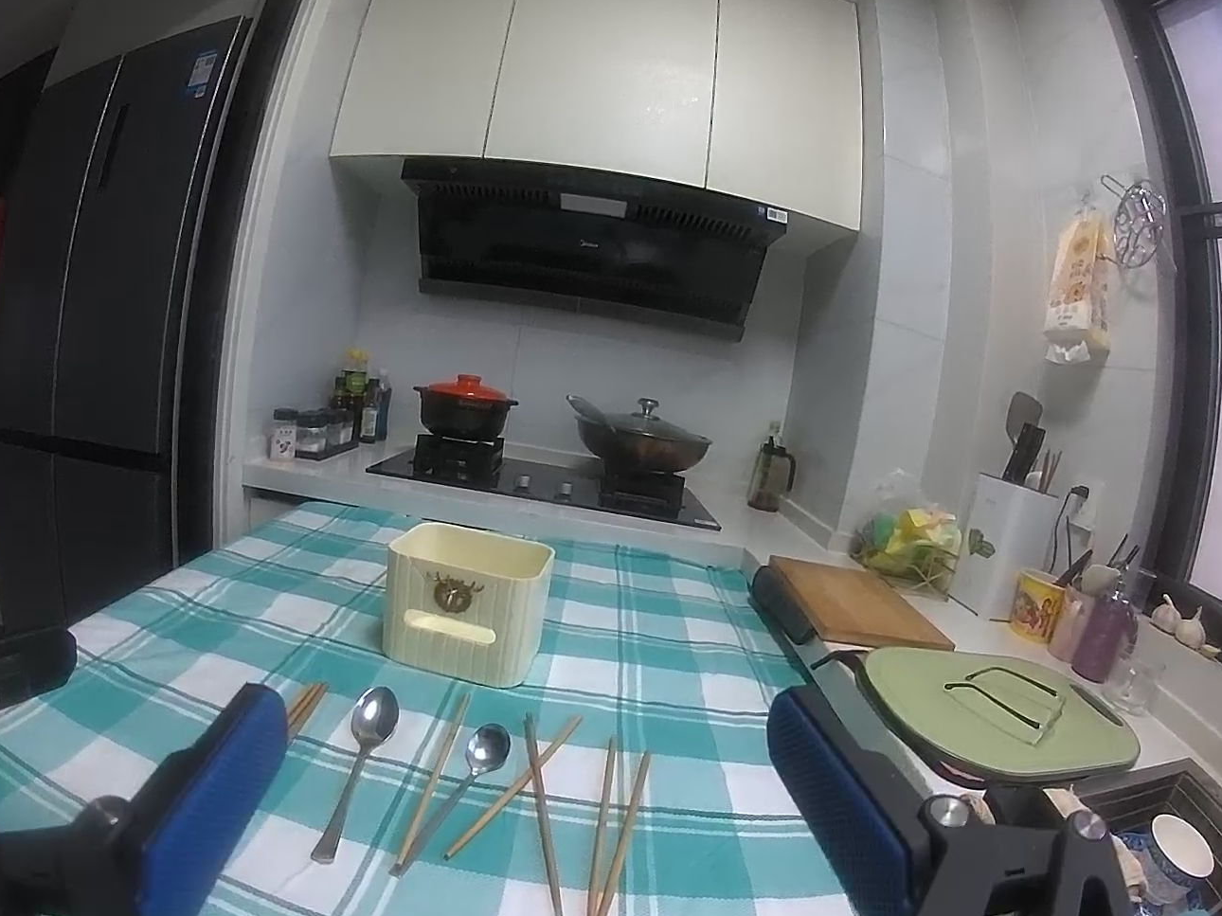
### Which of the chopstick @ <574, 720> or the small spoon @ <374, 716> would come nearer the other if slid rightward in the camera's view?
the small spoon

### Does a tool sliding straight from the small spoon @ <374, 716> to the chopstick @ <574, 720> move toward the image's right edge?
yes

